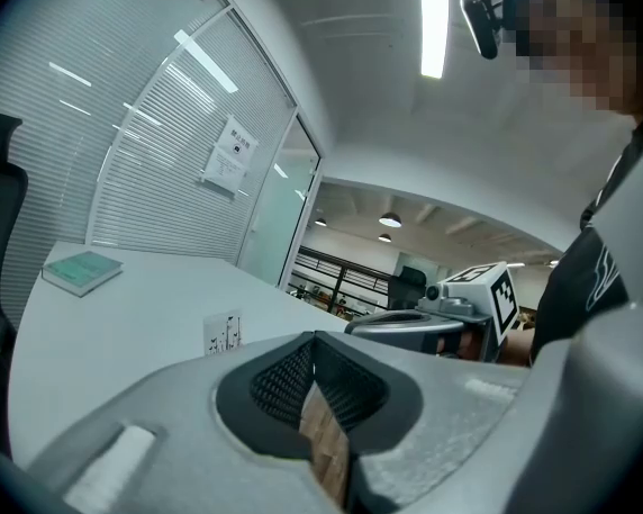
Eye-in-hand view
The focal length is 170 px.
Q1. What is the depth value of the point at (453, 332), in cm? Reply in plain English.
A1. The distance between the camera and the point at (453, 332) comes out to 13 cm.

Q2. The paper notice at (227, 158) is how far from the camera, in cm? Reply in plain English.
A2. In camera coordinates, the paper notice at (227, 158) has a depth of 101 cm.

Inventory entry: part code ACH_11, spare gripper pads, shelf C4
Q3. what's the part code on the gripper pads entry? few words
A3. Part code ACH_11.

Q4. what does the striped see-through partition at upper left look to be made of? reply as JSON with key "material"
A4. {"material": "glass"}

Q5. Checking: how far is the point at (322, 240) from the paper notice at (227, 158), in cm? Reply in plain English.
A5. A straight line from the point at (322, 240) to the paper notice at (227, 158) would be 456 cm long.

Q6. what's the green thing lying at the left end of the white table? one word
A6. Book

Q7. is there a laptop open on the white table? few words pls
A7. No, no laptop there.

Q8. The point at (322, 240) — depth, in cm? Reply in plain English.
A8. From where the picture was taken, the point at (322, 240) is about 552 cm away.

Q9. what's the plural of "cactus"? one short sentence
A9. The plural of "cactus" is "cacti" or "cactuses".

